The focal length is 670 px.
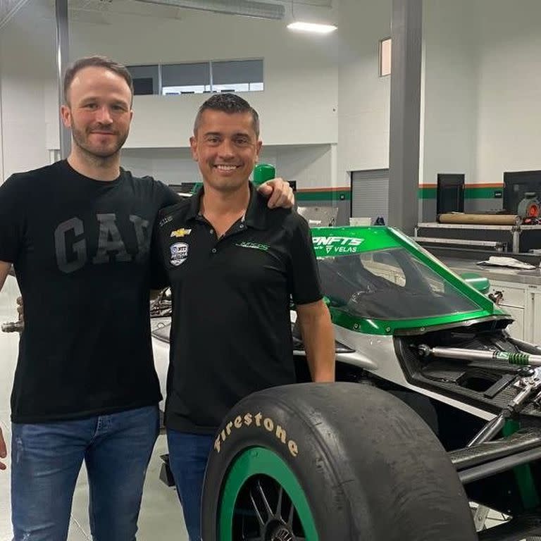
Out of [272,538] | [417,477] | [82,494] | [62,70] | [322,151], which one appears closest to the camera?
[417,477]

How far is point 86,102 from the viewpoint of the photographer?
6.19 ft

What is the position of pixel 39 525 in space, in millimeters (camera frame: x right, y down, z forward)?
(-651, 717, 1898)

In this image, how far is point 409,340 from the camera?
2.73m

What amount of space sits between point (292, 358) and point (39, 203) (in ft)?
2.77

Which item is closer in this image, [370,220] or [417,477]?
[417,477]

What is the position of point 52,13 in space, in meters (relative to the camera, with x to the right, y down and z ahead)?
(-5.63, -6.63, 17.42)

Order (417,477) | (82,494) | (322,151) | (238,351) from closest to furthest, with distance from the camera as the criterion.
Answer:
(417,477), (238,351), (82,494), (322,151)

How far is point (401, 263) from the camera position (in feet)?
10.1

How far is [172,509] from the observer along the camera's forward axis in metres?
3.50

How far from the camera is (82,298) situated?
190 centimetres

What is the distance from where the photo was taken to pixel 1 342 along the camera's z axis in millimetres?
7664

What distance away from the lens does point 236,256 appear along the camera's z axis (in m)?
1.87

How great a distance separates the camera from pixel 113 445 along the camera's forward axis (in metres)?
2.01

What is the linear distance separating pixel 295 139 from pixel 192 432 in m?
15.0

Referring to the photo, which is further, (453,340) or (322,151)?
(322,151)

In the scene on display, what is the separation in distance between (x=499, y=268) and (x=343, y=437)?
541 centimetres

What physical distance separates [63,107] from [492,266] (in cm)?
520

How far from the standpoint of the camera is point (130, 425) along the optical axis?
201 cm

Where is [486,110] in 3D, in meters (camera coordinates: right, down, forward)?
(4.23, -3.14, 13.23)

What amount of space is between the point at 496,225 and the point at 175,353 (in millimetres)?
5637

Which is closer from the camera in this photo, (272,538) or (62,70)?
(272,538)

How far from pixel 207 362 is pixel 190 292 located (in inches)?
7.9
